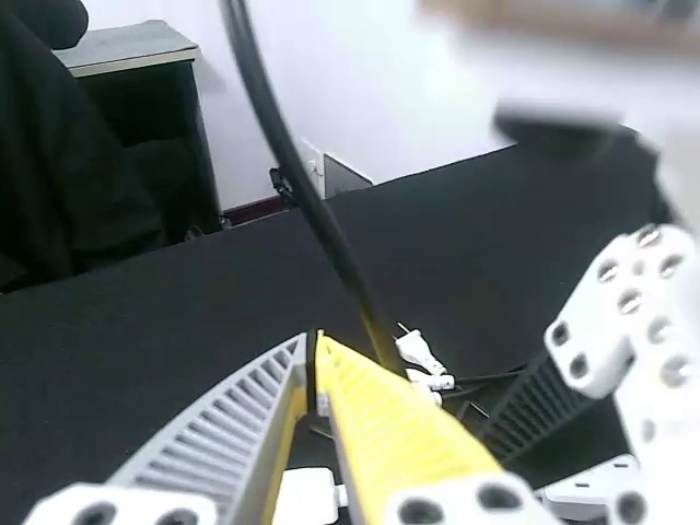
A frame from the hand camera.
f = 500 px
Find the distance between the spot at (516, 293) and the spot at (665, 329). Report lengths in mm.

about 325 mm

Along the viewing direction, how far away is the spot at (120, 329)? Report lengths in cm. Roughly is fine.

about 39 cm

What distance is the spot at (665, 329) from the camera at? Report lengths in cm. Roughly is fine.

about 9 cm

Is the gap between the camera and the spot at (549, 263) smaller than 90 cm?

yes

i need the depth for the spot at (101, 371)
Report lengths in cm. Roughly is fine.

about 36 cm

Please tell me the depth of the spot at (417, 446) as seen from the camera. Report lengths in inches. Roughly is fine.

about 3 in

